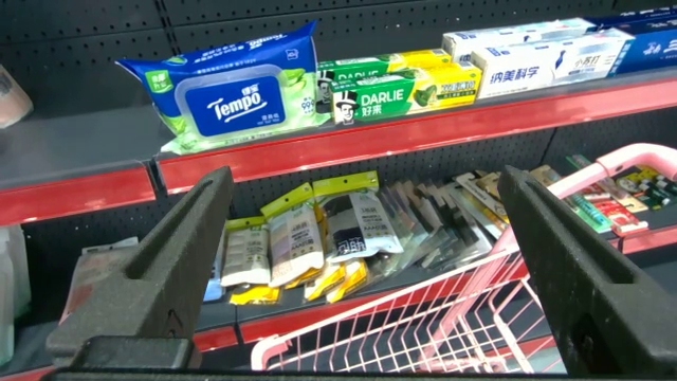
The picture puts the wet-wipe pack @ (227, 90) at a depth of 368 mm.
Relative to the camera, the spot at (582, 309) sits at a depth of 84 mm.
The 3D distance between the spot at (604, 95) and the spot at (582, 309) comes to 557 mm.
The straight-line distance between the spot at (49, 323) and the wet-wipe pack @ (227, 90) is 653 mm.
